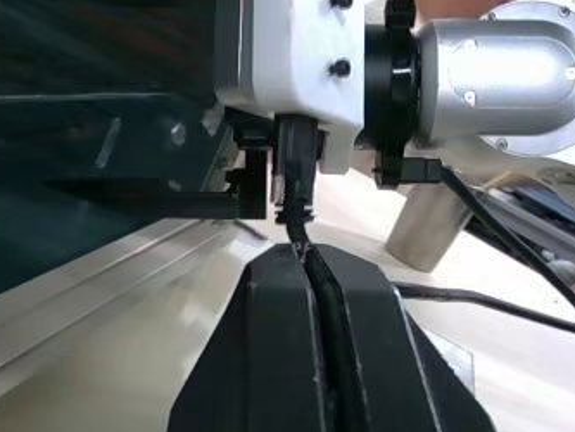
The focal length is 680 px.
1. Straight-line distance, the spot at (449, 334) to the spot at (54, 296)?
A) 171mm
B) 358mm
B) 358mm
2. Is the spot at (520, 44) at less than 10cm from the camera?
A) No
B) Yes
A) No
